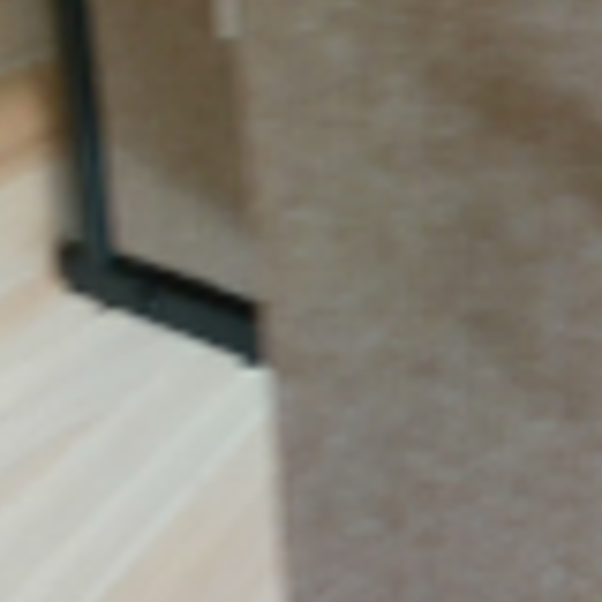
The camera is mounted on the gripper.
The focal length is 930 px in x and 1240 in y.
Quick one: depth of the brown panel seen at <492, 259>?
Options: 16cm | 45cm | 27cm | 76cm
16cm
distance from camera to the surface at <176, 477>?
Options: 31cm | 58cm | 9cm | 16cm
58cm
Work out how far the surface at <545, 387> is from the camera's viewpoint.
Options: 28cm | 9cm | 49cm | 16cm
16cm
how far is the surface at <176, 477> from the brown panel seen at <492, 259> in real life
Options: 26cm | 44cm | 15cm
44cm
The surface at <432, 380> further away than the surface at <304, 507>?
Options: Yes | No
No
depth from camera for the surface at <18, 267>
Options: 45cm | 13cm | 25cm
45cm
